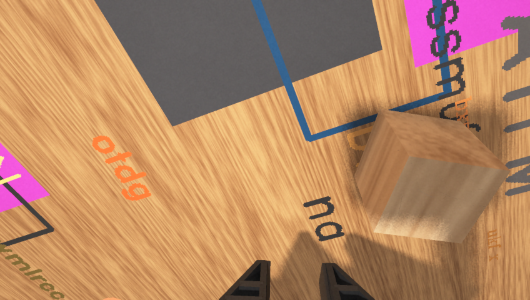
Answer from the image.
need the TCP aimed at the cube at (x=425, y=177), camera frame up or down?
In the wrist camera frame, the gripper points at the cube at (x=425, y=177) by going up.

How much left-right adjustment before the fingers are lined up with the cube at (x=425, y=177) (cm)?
The lateral shift required before the jaws line up with the cube at (x=425, y=177) is 4.0 cm to the right.

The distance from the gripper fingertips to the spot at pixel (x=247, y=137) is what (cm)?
The gap from the gripper tips to the spot at pixel (x=247, y=137) is around 5.5 cm.

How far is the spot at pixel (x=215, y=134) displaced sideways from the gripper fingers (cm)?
To line the gripper up with the spot at pixel (x=215, y=134), it needs to move 3.1 cm to the left.

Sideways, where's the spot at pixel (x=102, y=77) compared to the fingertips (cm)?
The lateral move that lines the hand up with the spot at pixel (x=102, y=77) is 7.1 cm to the left.

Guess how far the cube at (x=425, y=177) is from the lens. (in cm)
The cube at (x=425, y=177) lies at roughly 10.6 cm from the camera.

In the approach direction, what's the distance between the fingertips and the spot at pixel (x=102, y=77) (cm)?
Along the gripper's pointing direction, the spot at pixel (x=102, y=77) lies ahead of the fingertips by 4.5 cm.

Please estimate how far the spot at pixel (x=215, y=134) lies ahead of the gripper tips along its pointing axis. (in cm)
For the fingertips to be even with the spot at pixel (x=215, y=134), the arm must advance 4.6 cm.

